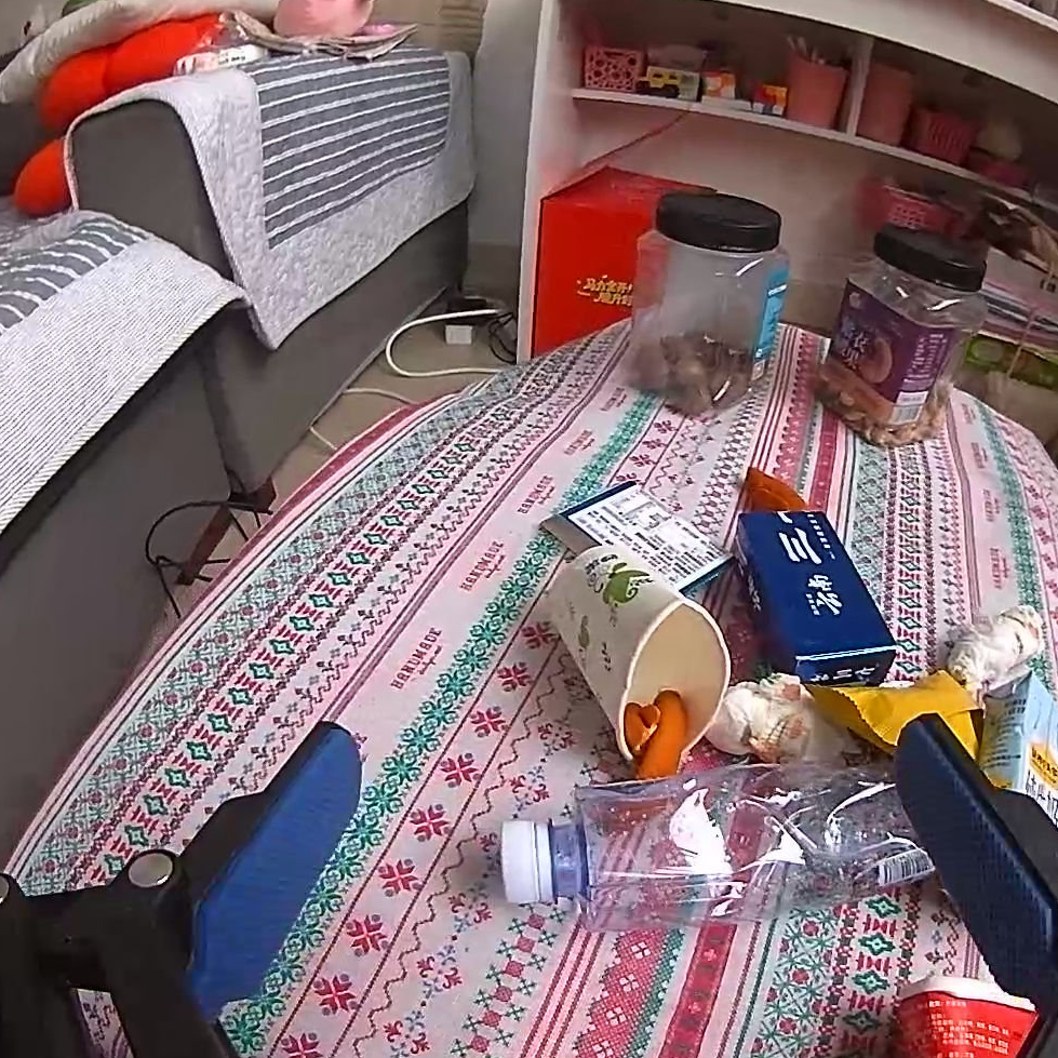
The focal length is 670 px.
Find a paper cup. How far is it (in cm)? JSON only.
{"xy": [639, 640], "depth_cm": 24.6}
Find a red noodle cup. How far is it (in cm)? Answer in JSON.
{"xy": [963, 1030], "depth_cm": 16.1}
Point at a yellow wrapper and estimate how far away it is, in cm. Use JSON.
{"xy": [872, 713], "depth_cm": 26.5}
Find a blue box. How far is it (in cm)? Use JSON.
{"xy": [818, 620], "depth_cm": 30.8}
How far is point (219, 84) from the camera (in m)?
0.436
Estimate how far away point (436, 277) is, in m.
1.127
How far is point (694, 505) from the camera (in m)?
0.427
